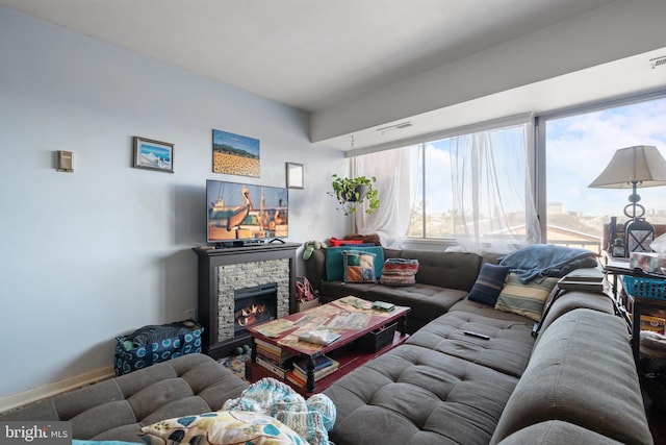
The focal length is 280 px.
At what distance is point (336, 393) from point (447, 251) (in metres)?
2.44

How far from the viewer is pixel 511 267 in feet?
8.32

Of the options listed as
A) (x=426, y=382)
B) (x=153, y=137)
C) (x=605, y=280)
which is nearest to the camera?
(x=426, y=382)

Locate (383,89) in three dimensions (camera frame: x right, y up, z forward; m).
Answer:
(0.56, 1.47, 3.10)

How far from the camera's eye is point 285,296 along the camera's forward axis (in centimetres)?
313

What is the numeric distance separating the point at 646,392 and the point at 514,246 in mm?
1505

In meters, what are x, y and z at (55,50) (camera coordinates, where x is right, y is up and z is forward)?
(-2.01, 1.25, 2.04)

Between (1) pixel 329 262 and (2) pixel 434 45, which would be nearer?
(2) pixel 434 45

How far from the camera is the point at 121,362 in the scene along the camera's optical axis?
210 centimetres

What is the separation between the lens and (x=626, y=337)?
1.01 m

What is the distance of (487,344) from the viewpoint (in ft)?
5.50

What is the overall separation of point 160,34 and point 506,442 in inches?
118

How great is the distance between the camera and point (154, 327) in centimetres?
229

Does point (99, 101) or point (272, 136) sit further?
point (272, 136)

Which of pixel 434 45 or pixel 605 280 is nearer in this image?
pixel 605 280

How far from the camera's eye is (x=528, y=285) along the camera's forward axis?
2279 mm

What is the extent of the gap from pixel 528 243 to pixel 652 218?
893mm

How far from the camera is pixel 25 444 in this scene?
0.65m

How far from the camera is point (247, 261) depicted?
2.76 metres

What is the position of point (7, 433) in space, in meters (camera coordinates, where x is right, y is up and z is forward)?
(-0.78, -0.51, 0.67)

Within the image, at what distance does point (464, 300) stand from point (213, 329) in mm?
2290

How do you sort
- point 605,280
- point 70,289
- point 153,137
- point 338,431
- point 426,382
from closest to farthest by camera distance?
1. point 338,431
2. point 426,382
3. point 605,280
4. point 70,289
5. point 153,137

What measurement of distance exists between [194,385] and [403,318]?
5.39ft
